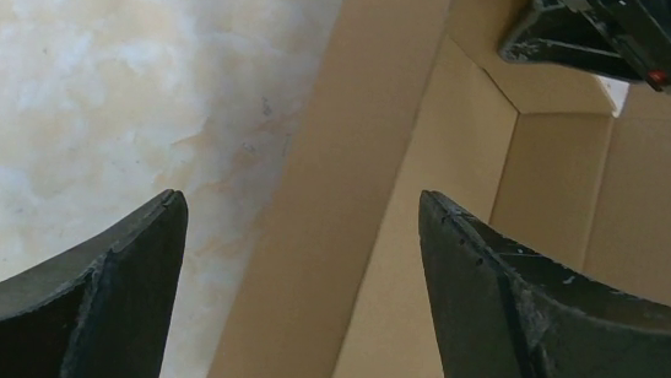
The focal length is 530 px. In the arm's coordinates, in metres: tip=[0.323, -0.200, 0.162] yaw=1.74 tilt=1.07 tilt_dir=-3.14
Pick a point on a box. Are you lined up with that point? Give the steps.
Box: at (658, 196)
Where the gripper would land if it went straight down: (220, 216)
Gap right in the image ≈ 0.221 m
Gap up in the image ≈ 0.010 m
Image right, in the arm's axes = (cos(yaw), sin(yaw)) = (cos(1.74), sin(1.74)) = (-0.168, 0.986)
Image up, in the arm's axes = (-sin(yaw), cos(yaw)) = (-0.986, -0.168)
Move = gap right * image right + gap up * image up = 0.221 * (-0.168, 0.986) + 0.010 * (-0.986, -0.168) = (-0.047, 0.216) m
Target = tip + move = (0.323, -0.200) + (-0.047, 0.216) = (0.276, 0.016) m
Distance to move = sqrt((-0.047)^2 + 0.216^2) = 0.221 m
Lined up (within 0.02 m)? 0.221 >= 0.02, so no
